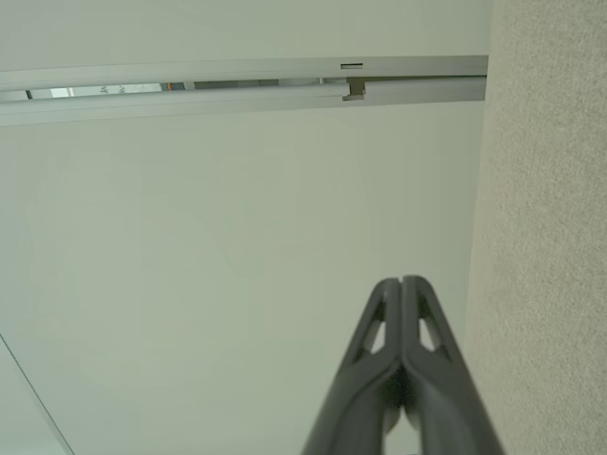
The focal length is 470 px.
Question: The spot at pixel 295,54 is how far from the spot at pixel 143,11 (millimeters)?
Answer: 229 millimeters.

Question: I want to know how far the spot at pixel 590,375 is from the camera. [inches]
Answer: 9.0 inches.

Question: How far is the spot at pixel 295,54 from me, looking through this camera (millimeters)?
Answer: 772 millimeters.

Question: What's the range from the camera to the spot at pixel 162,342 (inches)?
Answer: 42.5 inches.

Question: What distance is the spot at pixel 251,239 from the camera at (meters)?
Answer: 0.944 meters.

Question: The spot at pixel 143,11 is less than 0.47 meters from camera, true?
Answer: No.

